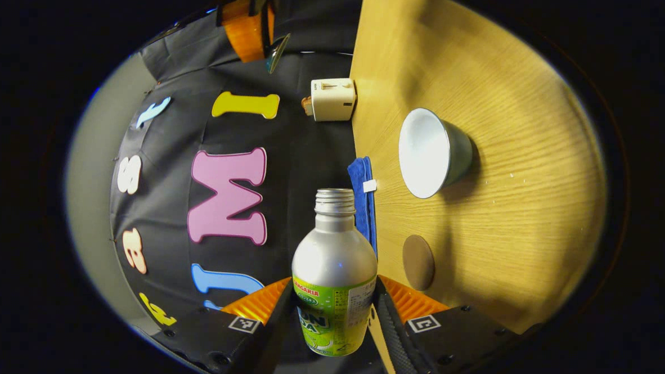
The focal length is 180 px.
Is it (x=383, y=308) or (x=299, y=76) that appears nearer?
(x=383, y=308)

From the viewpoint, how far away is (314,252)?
0.097 metres

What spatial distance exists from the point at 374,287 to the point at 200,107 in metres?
0.840

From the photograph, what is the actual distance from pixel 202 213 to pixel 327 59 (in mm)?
861

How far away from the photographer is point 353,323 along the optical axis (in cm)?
9.2

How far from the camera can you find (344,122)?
58.7 centimetres

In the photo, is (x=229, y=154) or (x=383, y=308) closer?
(x=383, y=308)

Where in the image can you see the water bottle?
[335, 272]

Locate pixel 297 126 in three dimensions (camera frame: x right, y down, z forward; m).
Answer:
(-0.118, -0.230, 0.566)

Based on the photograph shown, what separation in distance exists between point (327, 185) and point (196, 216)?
450mm

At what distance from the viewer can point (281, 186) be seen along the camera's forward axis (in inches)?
20.58

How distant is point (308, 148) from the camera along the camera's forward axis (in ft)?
1.832

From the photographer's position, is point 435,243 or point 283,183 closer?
point 435,243

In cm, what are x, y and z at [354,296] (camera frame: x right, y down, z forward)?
(1.3, 7.5, 9.0)

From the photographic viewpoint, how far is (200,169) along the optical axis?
0.484 m

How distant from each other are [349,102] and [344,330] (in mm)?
537

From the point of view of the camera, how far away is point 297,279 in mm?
98

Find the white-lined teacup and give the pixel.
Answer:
[427,153]

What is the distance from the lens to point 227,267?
444mm

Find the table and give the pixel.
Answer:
[515,215]
